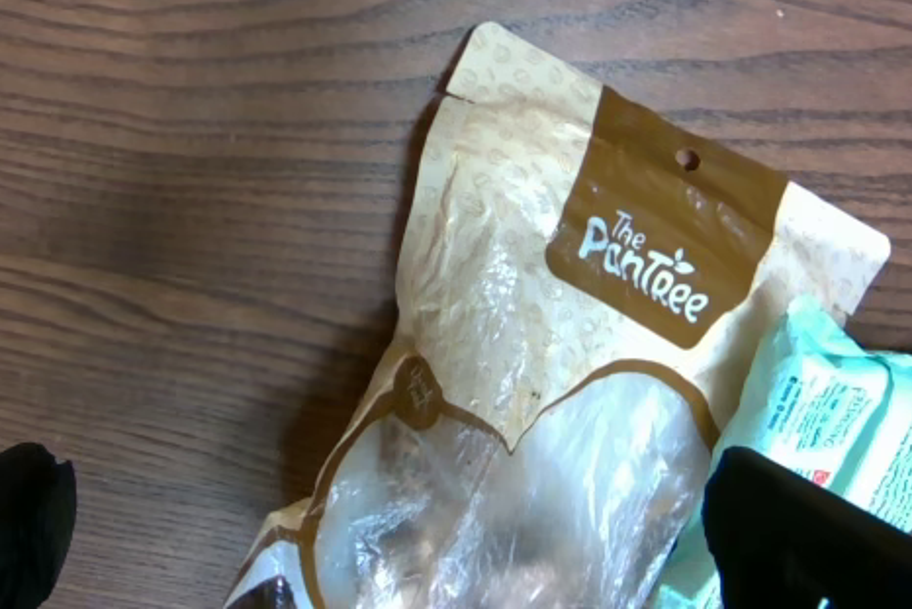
Tell me which is closer to the gripper: the tan Pantree snack bag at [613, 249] or the teal wipes pack.
=> tan Pantree snack bag
